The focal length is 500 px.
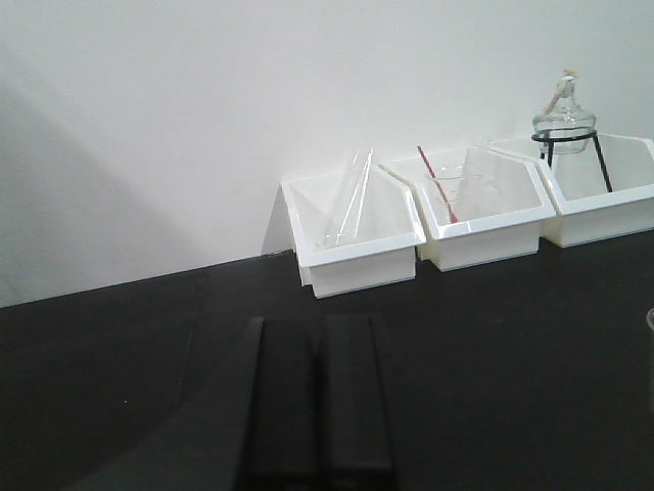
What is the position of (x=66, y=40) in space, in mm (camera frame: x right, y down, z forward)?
(-336, -246, 685)

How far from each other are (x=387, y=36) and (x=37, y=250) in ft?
2.011

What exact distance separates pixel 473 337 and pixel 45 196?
620 millimetres

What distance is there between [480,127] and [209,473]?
31.63 inches

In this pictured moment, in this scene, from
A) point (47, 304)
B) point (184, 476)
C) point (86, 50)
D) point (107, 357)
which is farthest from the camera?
point (47, 304)

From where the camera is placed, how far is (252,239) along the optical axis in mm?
794

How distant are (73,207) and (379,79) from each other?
1.621 ft

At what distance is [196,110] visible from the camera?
0.735 meters

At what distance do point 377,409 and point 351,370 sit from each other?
0.035ft

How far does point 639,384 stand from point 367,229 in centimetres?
41.6

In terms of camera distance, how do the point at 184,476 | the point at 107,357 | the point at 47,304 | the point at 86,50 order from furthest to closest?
the point at 47,304
the point at 86,50
the point at 107,357
the point at 184,476

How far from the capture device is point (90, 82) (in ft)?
2.313

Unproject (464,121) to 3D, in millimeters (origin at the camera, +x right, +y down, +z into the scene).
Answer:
(232, -159, 793)

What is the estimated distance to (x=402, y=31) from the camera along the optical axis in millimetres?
753

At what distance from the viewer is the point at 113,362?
553 mm

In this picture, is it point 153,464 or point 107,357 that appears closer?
point 153,464

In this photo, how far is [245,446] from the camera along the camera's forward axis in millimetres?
71

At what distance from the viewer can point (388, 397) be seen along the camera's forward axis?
0.279ft

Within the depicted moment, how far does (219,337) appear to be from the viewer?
1.849ft

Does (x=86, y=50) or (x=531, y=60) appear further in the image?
(x=531, y=60)

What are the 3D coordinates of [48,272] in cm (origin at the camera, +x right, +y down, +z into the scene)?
(-40.7, 7.6, 77.3)

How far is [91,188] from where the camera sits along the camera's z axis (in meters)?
0.743

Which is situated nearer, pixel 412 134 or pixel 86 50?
pixel 86 50
